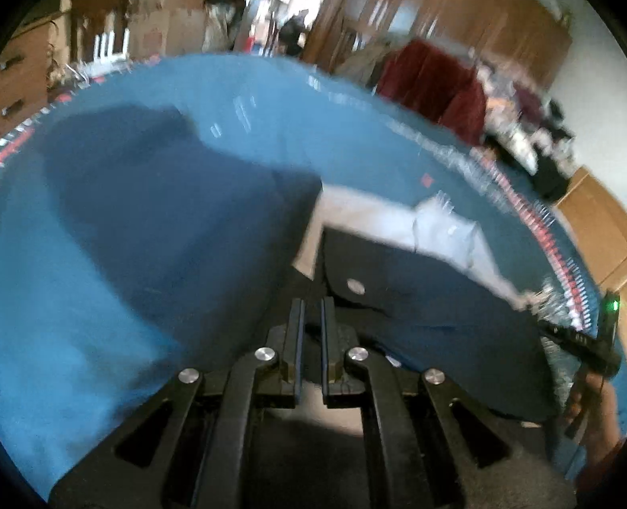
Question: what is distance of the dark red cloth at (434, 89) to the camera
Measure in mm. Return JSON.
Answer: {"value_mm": 954}

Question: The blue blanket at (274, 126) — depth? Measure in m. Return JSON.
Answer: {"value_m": 0.329}

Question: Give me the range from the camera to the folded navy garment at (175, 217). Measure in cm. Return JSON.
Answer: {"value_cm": 17.3}

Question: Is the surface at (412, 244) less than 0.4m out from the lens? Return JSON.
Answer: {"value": true}

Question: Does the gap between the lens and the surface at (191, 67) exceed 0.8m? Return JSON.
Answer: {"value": false}

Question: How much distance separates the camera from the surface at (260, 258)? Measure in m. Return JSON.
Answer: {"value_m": 0.185}

